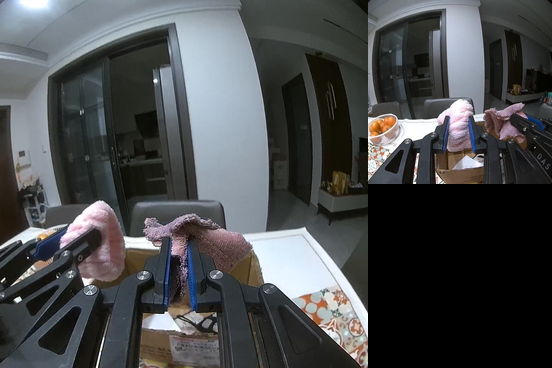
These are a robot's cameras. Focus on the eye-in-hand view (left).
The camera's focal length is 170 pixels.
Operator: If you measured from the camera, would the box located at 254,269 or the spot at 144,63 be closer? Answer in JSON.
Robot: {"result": "box located at 254,269"}
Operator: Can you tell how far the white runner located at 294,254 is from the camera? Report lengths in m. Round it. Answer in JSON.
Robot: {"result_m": 0.4}
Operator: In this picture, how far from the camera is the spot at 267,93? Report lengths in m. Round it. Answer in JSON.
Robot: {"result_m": 2.9}
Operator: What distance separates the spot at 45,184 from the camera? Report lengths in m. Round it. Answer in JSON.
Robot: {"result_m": 1.6}
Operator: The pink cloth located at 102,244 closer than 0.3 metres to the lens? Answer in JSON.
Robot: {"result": true}
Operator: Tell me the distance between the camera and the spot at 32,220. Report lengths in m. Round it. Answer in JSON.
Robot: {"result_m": 1.6}
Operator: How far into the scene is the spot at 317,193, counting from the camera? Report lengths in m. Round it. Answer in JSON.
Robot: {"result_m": 2.0}
